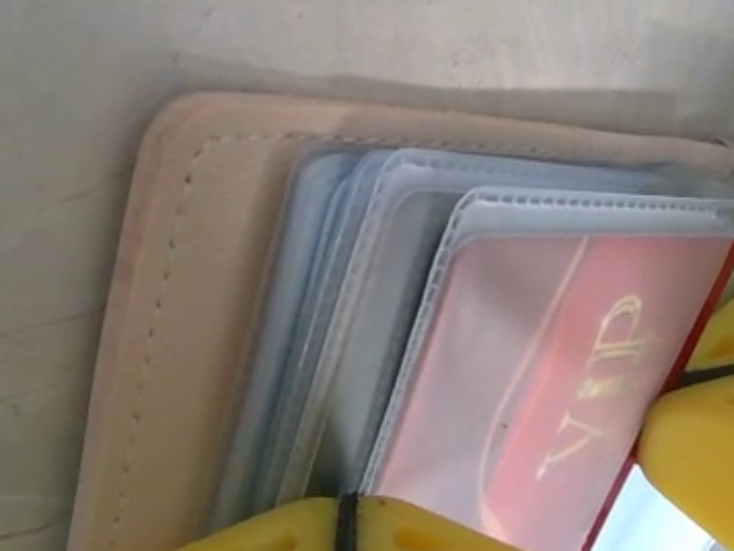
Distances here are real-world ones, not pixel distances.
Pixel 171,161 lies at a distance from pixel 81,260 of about 1 cm.
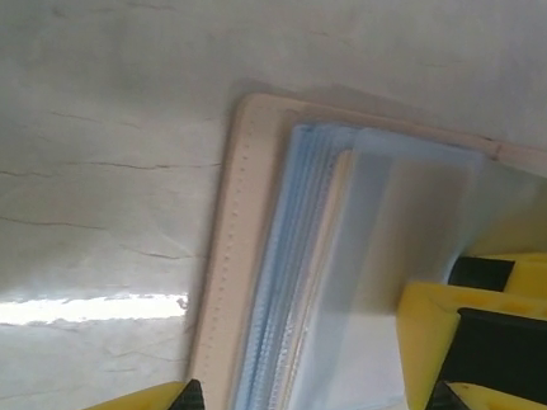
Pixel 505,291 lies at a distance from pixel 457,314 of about 6 cm.
